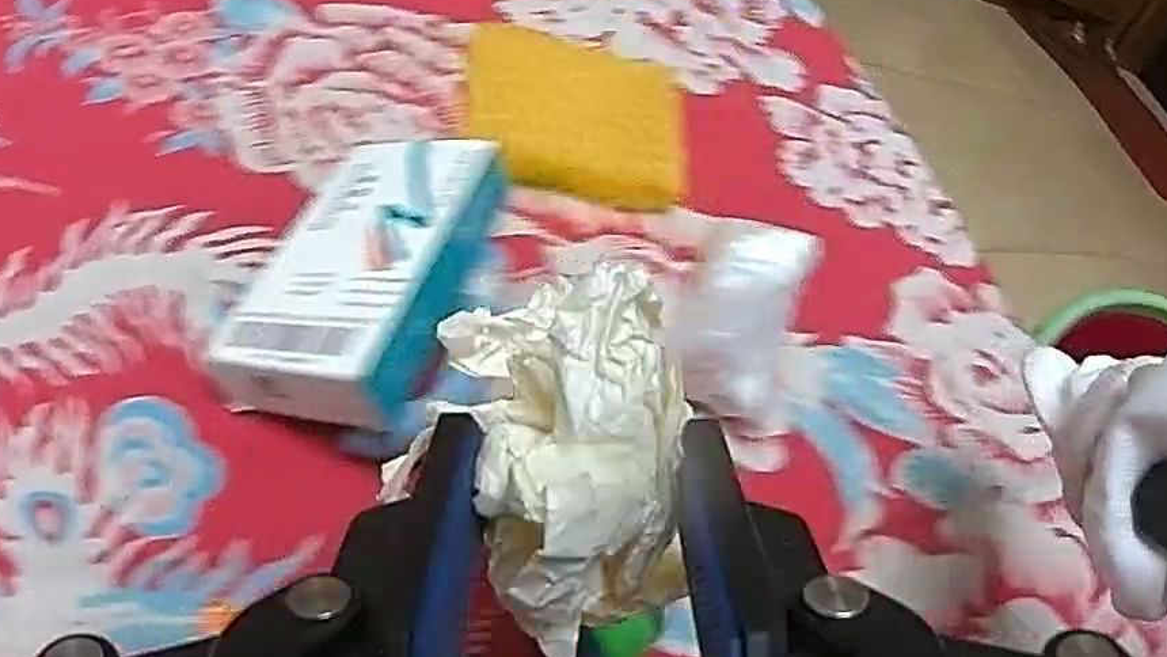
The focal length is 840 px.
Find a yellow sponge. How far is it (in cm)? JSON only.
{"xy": [581, 121], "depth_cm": 29.3}
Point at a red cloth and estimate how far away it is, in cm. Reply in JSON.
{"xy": [113, 109], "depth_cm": 24.9}
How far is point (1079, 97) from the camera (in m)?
2.013
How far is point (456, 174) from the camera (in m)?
0.223
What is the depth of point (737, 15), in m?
0.418
